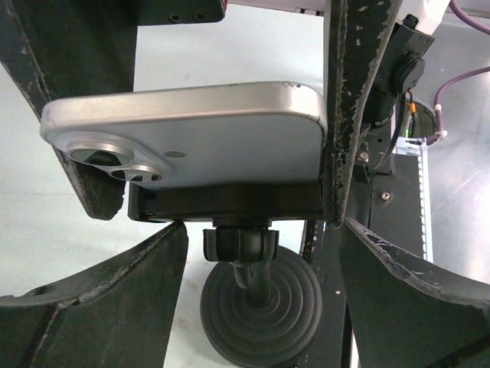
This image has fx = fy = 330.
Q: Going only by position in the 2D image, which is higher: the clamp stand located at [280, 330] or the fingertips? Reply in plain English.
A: In the 2D image, the fingertips appear higher than the clamp stand located at [280, 330].
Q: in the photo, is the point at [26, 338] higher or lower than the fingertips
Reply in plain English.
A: The point at [26, 338] is lower in the photo.
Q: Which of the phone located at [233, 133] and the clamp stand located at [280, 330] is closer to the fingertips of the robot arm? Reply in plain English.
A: Nearer: the phone
